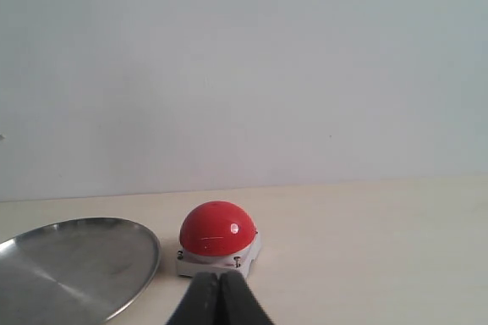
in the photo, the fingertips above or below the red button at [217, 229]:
below
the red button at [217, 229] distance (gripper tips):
0.34 meters
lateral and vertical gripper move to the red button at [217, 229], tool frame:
0.01 meters to the right; 0.14 meters down
